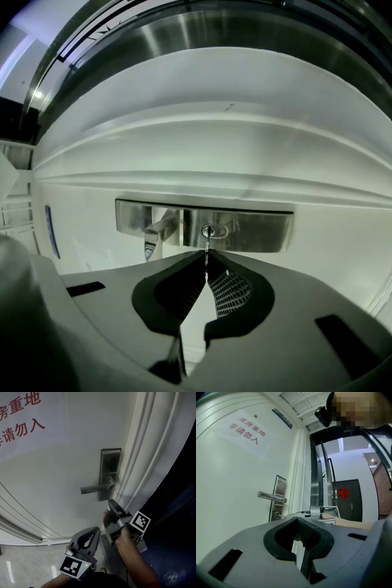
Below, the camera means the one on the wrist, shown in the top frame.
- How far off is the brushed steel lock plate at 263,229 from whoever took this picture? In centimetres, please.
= 15.4
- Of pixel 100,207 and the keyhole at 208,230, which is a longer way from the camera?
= pixel 100,207
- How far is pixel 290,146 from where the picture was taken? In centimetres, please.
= 10.3
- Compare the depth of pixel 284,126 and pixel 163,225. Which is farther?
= pixel 163,225
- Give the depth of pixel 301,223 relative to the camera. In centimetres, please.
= 14.2
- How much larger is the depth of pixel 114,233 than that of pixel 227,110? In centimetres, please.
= 12.0
